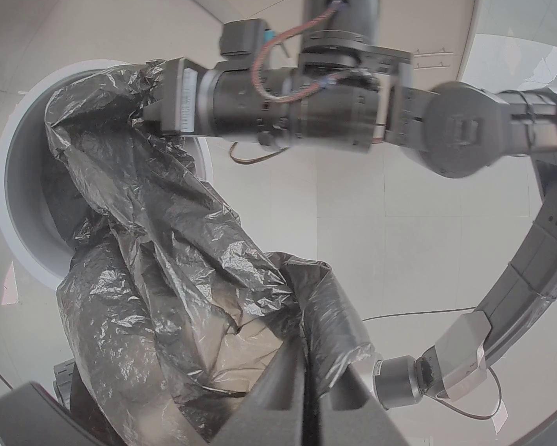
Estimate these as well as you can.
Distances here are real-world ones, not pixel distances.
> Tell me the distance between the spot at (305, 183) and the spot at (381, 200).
Roughly 41.4 centimetres.
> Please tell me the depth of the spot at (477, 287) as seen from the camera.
Approximately 67.7 centimetres.
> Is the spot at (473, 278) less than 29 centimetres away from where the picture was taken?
no
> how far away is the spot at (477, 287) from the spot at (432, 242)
Around 33.8 centimetres.
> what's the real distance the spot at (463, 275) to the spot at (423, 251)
24.5 centimetres or so.
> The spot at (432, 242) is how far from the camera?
Roughly 82.2 centimetres from the viewpoint.
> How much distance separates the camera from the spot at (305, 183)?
106.3 centimetres from the camera.
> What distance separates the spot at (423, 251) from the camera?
The camera is 84.7 centimetres from the spot at (423, 251).
